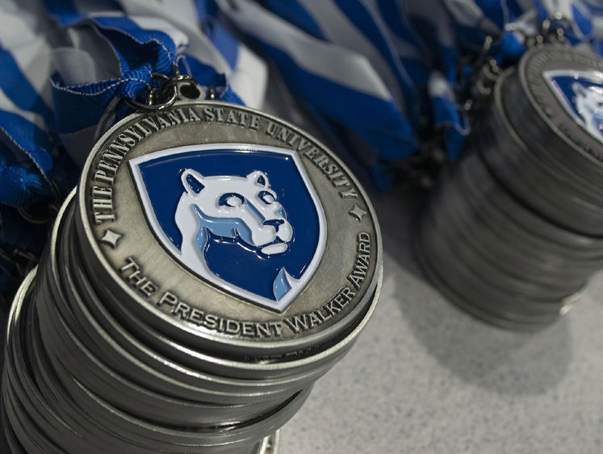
please estimate depth for the medal attachment loop @ (x=168, y=92)
a. 11.6 cm b. 20.9 cm c. 37.7 cm
b.
So how far away from us is the medal rim @ (x=223, y=338) in this picture?
a. 57.0 cm b. 17.1 cm c. 9.4 cm d. 31.2 cm
b.
So how far away from us is the blue shield emblem @ (x=235, y=216) in this picture?
a. 19.1 cm b. 8.8 cm
a.
Determine whether the spot at pixel (x=353, y=260) is located at a distance greater than 30 cm from the camera.
a. No b. Yes
a.
I'd like the distance from the camera to the spot at pixel (x=179, y=313).
a. 30.3 cm b. 9.7 cm c. 17.1 cm d. 53.6 cm
c.
